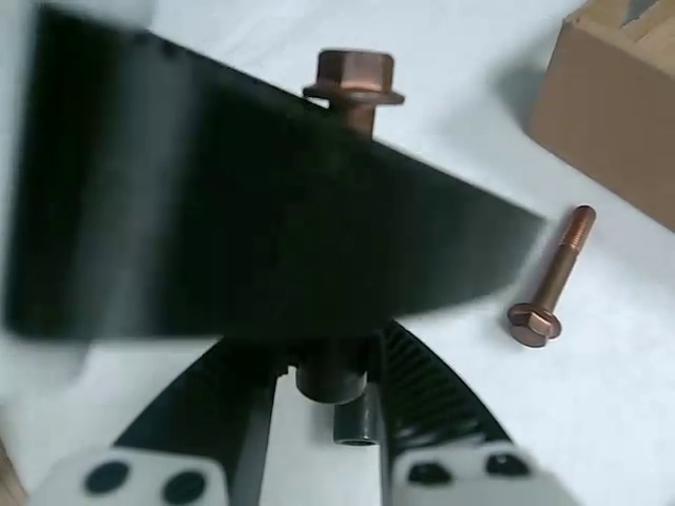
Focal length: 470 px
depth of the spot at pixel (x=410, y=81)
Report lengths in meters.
about 0.275 m
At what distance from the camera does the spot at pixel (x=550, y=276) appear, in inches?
about 7.8 in
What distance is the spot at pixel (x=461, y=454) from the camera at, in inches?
about 3.1 in
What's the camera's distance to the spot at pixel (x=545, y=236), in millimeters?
about 220 mm
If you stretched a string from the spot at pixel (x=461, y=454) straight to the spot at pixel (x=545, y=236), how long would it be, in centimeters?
about 16.3 cm
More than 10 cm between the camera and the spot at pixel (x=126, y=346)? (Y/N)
Y
